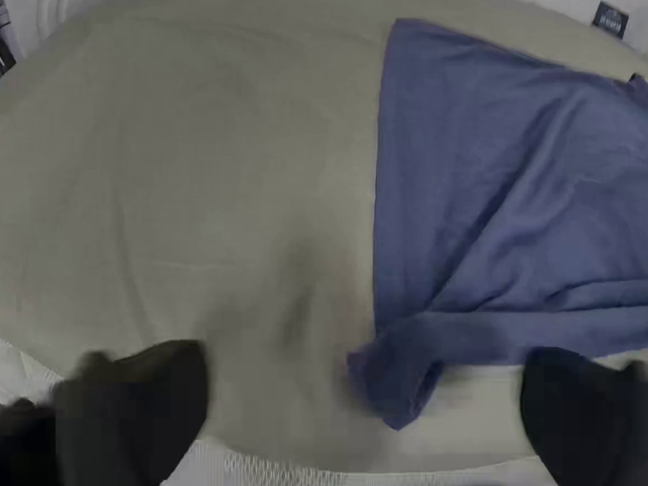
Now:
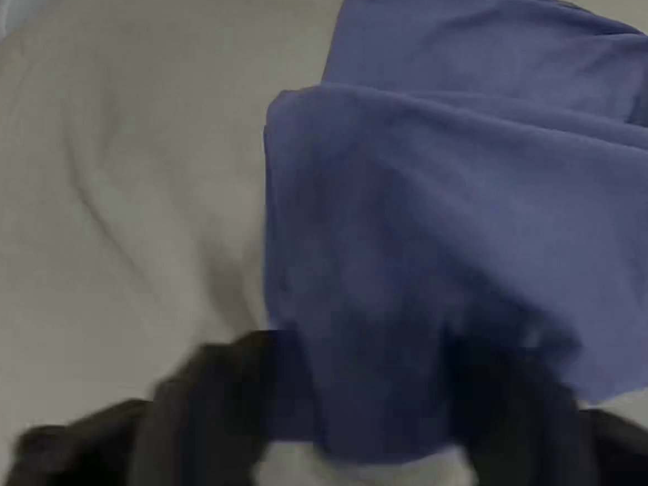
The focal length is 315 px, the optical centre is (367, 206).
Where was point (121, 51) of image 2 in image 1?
[243, 38]
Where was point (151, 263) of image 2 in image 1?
[303, 125]
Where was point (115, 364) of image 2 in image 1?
[276, 165]
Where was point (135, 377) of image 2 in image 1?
[291, 170]
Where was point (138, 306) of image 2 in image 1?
[295, 141]
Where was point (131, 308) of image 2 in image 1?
[290, 142]
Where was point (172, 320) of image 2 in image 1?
[318, 146]
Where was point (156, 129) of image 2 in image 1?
[293, 77]
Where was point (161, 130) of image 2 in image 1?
[296, 77]
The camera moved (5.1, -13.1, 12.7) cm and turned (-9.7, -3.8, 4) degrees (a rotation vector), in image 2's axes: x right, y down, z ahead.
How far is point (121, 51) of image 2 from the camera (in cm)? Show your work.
In image 1: (243, 38)
Lens distortion: too large to triangulate
Depth by eye ≈ 18.8 cm
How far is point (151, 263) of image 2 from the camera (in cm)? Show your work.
In image 1: (303, 125)
Lens distortion: too large to triangulate
Depth by eye ≈ 11.5 cm
